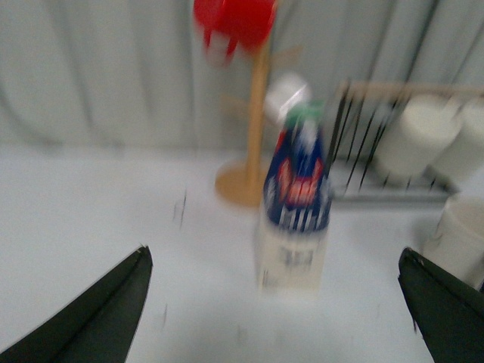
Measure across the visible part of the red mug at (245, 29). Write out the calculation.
True size ≈ 7.9 cm
Edge pixels: (200, 29), (271, 29)
Size in pixels = 271 − 200 = 71 px
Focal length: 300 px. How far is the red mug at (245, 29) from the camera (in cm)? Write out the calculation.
Distance from the camera = focal length × true size ÷ size in pixels = 300 × 7.9 ÷ 71 = 33.4 cm
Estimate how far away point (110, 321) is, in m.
0.076
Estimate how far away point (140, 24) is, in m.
0.433
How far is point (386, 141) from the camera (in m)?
0.449
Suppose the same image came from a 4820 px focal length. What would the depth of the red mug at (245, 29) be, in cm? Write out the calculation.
Distance from the camera = focal length × true size ÷ size in pixels = 4820 × 7.9 ÷ 71 = 536.3 cm
